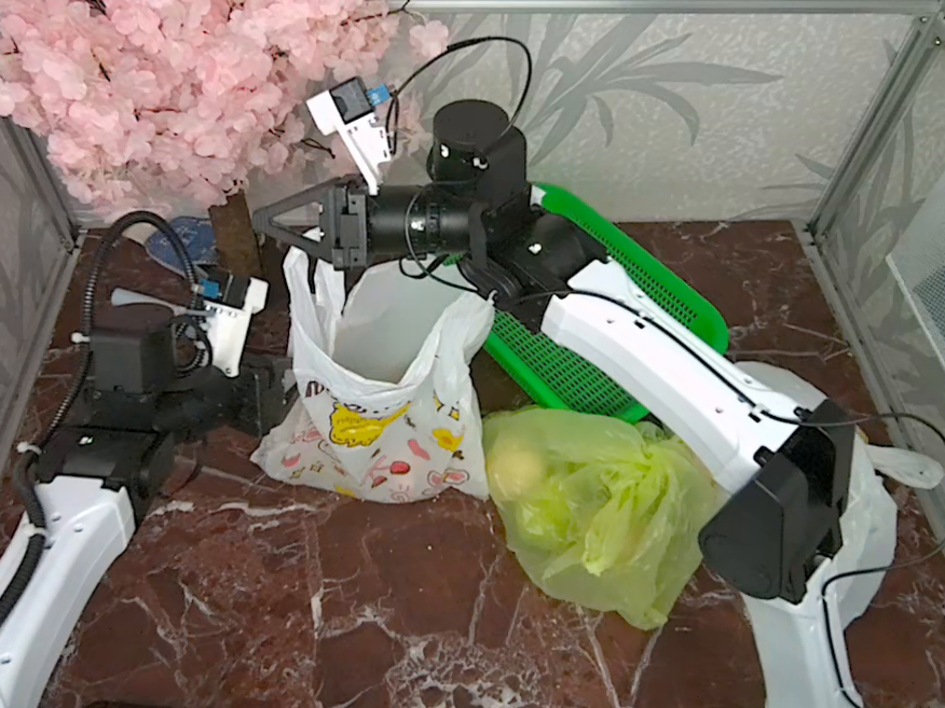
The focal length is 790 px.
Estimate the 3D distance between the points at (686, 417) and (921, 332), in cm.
48.1
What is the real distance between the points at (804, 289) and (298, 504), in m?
0.787
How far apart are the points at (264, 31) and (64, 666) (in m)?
0.678
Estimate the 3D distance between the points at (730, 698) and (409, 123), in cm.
68.7
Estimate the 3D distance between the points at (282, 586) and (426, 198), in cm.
49.3
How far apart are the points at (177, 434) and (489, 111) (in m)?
0.368
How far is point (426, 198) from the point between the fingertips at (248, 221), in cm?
15.1
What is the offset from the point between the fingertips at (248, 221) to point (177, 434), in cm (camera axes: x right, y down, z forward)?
-6.1, 17.9, 0.6
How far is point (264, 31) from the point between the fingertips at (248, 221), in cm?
20.0
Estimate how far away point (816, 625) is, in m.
0.577
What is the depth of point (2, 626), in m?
0.457
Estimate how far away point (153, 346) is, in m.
0.630
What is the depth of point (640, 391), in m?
0.563
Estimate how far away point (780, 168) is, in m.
1.205
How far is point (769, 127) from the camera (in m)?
1.146
